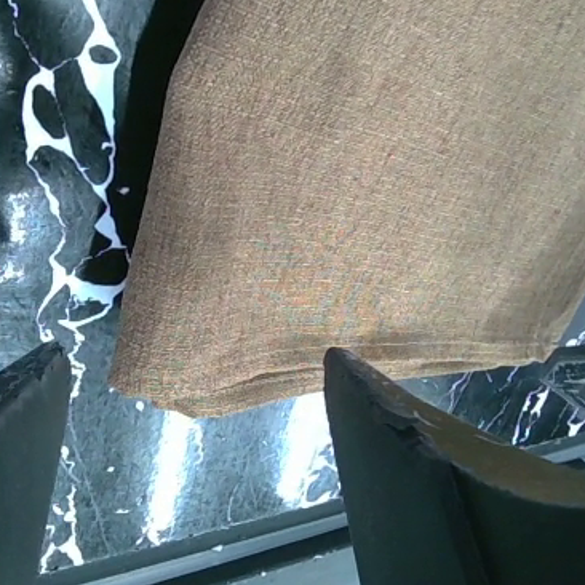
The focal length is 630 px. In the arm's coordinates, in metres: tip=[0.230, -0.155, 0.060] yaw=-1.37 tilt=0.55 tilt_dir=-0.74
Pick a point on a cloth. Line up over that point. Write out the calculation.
Cloth: at (432, 91)
Spot straight below the gripper: (158, 302)
Gap right in the image ≈ 0.101 m
Gap up in the image ≈ 0.043 m
Image right, in the arm's axes = (cos(yaw), sin(yaw)) = (cos(-1.37), sin(-1.37)) = (0.199, -0.980)
Image up, in the arm's axes = (-sin(yaw), cos(yaw)) = (0.980, 0.199)
Move = gap right · image right + gap up · image up = 0.101 · (0.199, -0.980) + 0.043 · (0.980, 0.199) = (0.062, -0.090) m
Goal = tip + move = (0.230, -0.155) + (0.062, -0.090) = (0.292, -0.245) m
Distance to move = √(0.062² + (-0.090)²) = 0.109 m
Lined up before the move (within 0.02 m)? 0.109 ≥ 0.02, so no
